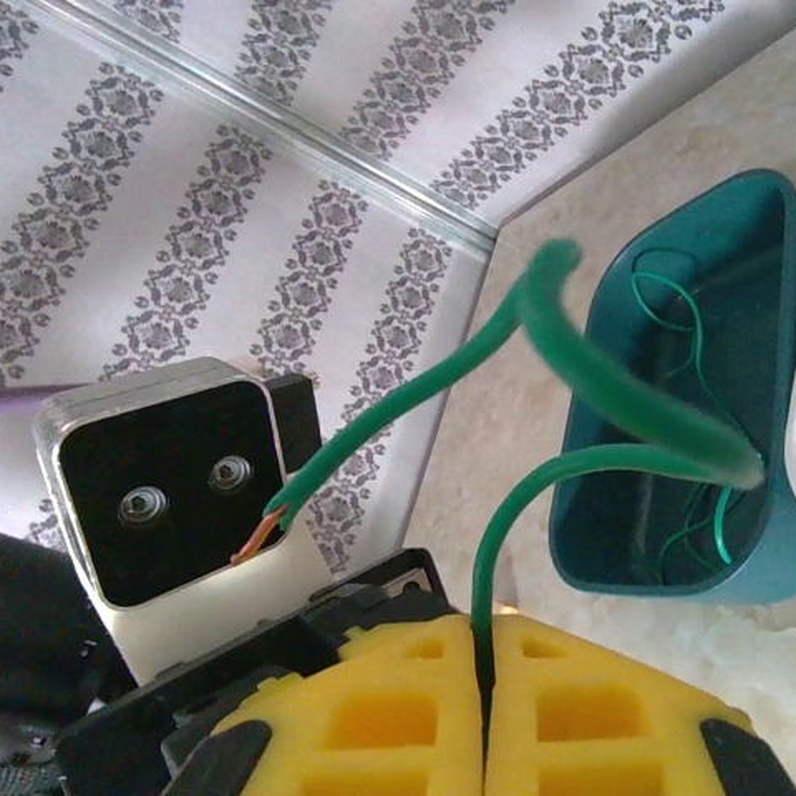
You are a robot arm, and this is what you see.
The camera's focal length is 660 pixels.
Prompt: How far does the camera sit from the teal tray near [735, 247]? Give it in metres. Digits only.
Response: 0.421

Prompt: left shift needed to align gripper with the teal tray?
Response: No.

